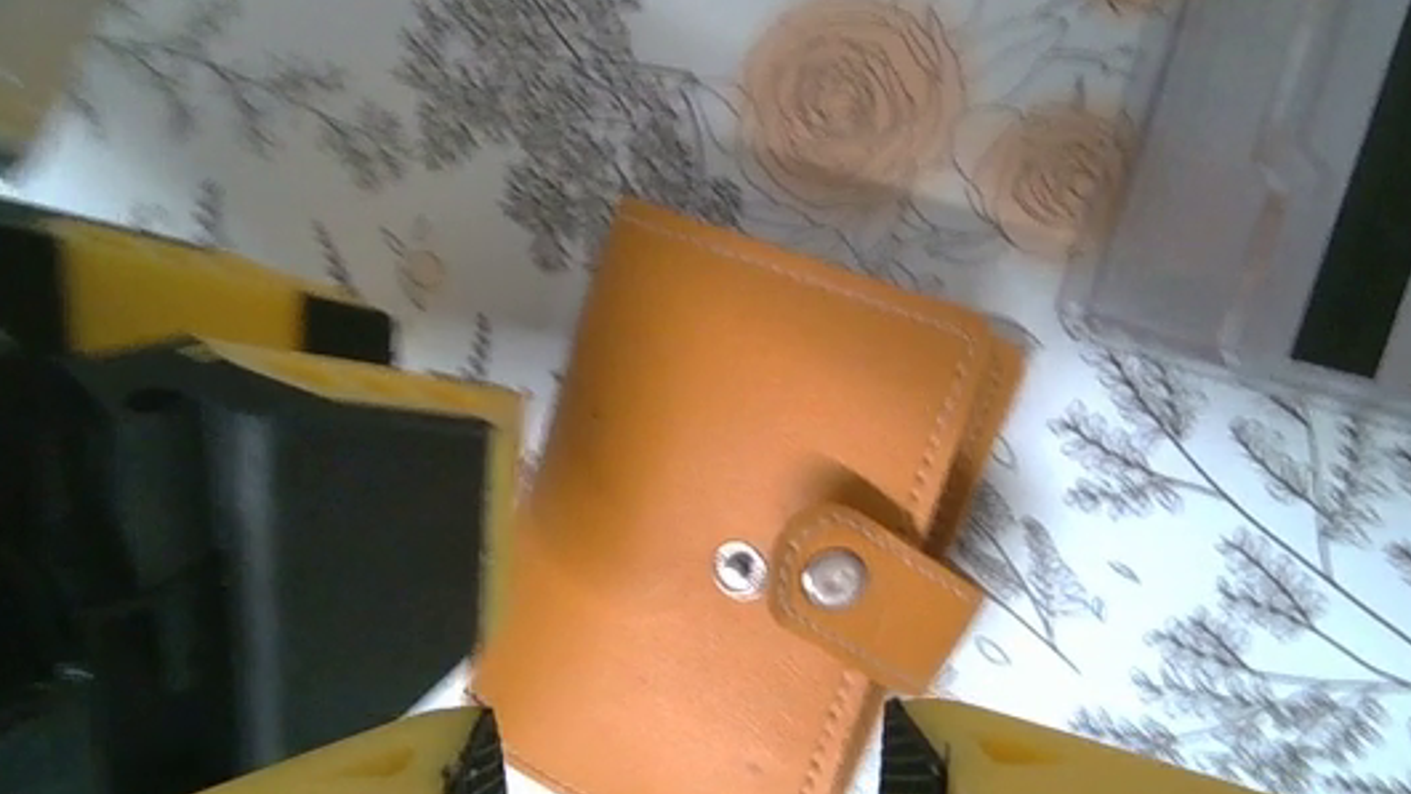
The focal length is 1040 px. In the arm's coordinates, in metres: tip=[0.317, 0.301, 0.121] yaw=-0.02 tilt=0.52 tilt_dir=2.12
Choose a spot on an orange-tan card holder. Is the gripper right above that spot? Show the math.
Orange-tan card holder: pixel (776, 422)
Where the gripper would land: (817, 586)
Offset right in the picture ≈ -0.008 m
Offset up in the picture ≈ 0.025 m
Picture right, in the arm's axes = (cos(yaw), sin(yaw)) = (cos(-0.02), sin(-0.02)) = (1.000, -0.020)
Picture up, in the arm's axes = (-sin(yaw), cos(yaw)) = (0.020, 1.000)
Move = offset right × picture right + offset up × picture up = -0.008 × (1.000, -0.020) + 0.025 × (0.020, 1.000) = (-0.007, 0.025) m
New position = tip + move = (0.317, 0.301) + (-0.007, 0.025) = (0.310, 0.326) m
Distance to move = √((-0.007)² + 0.025²) = 0.026 m
Lined up (within 0.02 m)? 0.026 ≥ 0.02, so no
